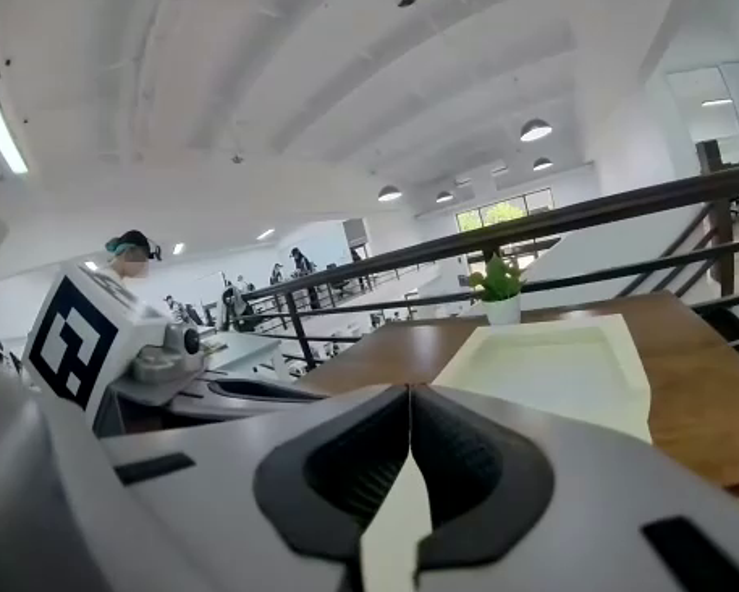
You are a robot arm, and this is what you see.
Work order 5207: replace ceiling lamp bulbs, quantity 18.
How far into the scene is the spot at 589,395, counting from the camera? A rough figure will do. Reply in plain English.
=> Somewhere near 0.3 metres.
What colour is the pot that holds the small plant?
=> The pot is white.
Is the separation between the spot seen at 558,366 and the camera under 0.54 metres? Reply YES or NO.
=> YES
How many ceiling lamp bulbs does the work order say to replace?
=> The work order says to replace 18 bulbs.
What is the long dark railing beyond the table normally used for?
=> It is normally used to keep people from falling over an edge.
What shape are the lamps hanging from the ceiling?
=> The hanging lamps are dome-shaped.
